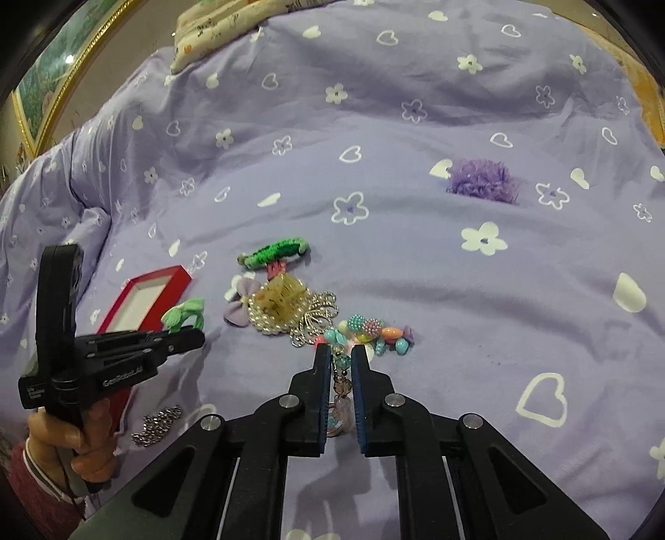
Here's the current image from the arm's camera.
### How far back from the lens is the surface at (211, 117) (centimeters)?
41.1 cm

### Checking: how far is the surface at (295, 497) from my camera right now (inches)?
4.3 in

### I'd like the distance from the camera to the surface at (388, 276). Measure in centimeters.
20.3 cm

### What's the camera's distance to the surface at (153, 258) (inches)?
17.1 in

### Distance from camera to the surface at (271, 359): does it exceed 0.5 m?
no

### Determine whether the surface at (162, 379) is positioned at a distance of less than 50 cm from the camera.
yes

